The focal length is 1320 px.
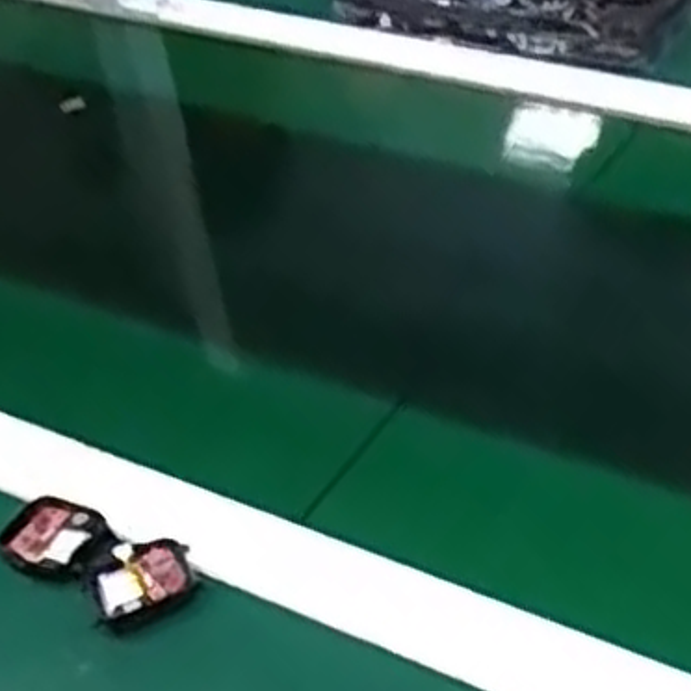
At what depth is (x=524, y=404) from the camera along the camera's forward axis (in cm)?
154.9

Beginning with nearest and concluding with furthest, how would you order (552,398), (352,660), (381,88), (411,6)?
(352,660) < (411,6) < (381,88) < (552,398)

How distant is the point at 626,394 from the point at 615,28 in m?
0.630

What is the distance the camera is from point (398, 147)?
129.2cm

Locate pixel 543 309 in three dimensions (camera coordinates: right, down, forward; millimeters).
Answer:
(228, -42, 1509)

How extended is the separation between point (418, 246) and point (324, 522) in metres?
0.781

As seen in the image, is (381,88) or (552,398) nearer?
(381,88)

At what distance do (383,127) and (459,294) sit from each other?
0.806 feet

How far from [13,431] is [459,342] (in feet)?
2.443

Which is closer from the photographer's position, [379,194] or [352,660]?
[352,660]

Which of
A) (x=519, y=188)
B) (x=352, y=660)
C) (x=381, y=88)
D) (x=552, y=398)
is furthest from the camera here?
(x=552, y=398)

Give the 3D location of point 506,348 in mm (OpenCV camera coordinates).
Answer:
(186, 3, 1524)

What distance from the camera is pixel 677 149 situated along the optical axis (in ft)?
4.271

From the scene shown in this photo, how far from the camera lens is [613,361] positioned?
4.854ft

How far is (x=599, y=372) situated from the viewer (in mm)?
1488

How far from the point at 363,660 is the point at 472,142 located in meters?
0.816

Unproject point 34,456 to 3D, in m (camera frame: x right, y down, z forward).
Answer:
(-0.190, 0.068, 0.837)

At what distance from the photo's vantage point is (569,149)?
4.719ft

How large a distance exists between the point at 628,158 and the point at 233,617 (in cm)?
87.3

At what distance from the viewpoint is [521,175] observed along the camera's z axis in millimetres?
1359

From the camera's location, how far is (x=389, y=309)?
144.8 centimetres

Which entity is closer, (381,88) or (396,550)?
(396,550)

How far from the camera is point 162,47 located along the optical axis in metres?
1.143
